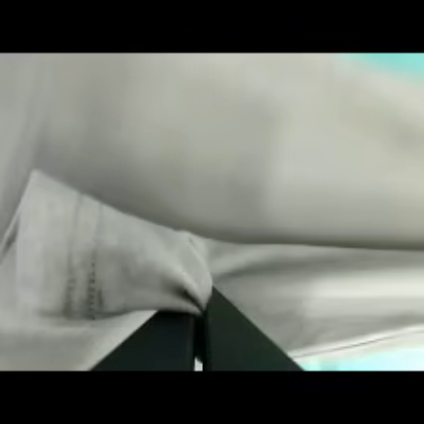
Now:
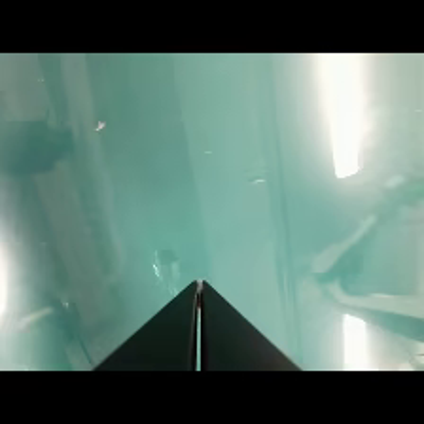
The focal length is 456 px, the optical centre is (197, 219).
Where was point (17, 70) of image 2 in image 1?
out of view
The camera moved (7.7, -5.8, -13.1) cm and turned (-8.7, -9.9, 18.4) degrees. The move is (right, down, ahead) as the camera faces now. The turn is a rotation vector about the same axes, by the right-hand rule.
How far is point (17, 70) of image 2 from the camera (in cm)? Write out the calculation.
Same point in image 1: out of view, so can't triangulate
Estimated depth ≈ 29.0 cm
